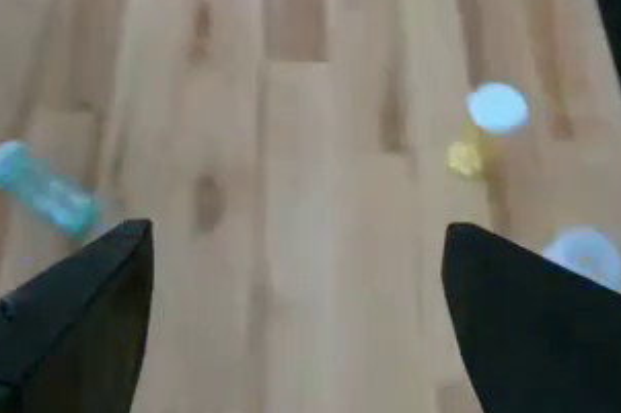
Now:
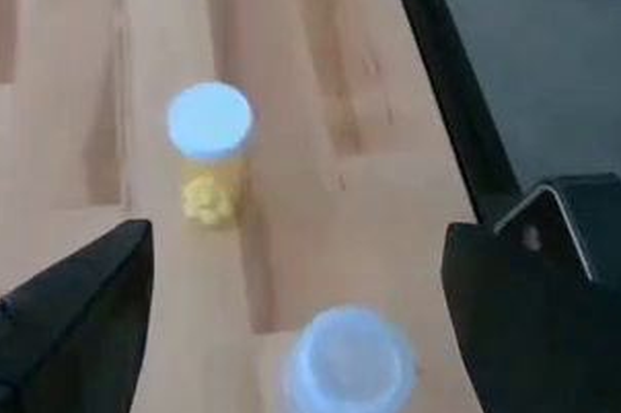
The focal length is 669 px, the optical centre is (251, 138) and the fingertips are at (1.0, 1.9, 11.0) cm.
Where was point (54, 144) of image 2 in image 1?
[358, 109]
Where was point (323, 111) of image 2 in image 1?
[544, 105]
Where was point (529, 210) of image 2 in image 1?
out of view
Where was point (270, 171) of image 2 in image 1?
[506, 144]
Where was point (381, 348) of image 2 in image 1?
[607, 255]
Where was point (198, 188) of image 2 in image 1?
[459, 149]
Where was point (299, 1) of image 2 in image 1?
[527, 23]
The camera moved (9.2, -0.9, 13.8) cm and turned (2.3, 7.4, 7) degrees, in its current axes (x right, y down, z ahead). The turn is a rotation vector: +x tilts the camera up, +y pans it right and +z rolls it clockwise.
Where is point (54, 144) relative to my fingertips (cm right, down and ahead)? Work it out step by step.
In image 1: (358, 109)
Lens distortion: small
With the camera's turn undone = (358, 109) rotated by (-2.3, -7.4, -7) degrees = (268, 129)
Parallax in x = 268 - 54 = 214 px
Pixels from centre = 268 - 251 = 17 px
Depth = (focal length · move right - pixels from centre · move ahead) / parallax = (669 · 9.2 - 17 · 13.8) / 214 = (6154.8 - 234.6) / 214 = 5920.2 / 214 = 27.7 cm
Right of the camera = (x - centre x) · depth / focal length = (54 - 251) · 27.7 / 669 = -8.2 cm
Down from the camera = (y - centre y) · depth / focal length = (144 - 138) · 27.7 / 669 = 0.2 cm
From the fingertips = (right, down, depth) - fingertips = (-8.2, 0.2, 27.7) - (1.0, 1.9, 11.0) = (-9.2, -1.7, 16.7) cm
Is that point where the fingertips would close? no
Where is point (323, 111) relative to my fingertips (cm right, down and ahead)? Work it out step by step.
In image 1: (544, 105)
Lens distortion: small
With the camera's turn undone = (544, 105) rotated by (-2.3, -7.4, -7) degrees = (442, 104)
Parallax in x = 442 - 323 = 119 px
Pixels from centre = 442 - 251 = 191 px
Depth = (focal length · move right - pixels from centre · move ahead) / parallax = (669 · 9.2 - 191 · 13.8) / 119 = (6154.8 - 2635.8) / 119 = 3519 / 119 = 29.6 cm
Right of the camera = (x - centre x) · depth / focal length = (323 - 251) · 29.6 / 669 = 3.2 cm
Down from the camera = (y - centre y) · depth / focal length = (111 - 138) · 29.6 / 669 = -1.2 cm
From the fingertips = (right, down, depth) - fingertips = (3.2, -1.2, 29.6) - (1.0, 1.9, 11.0) = (2.2, -3.1, 18.6) cm
Is that point where the fingertips would close? no
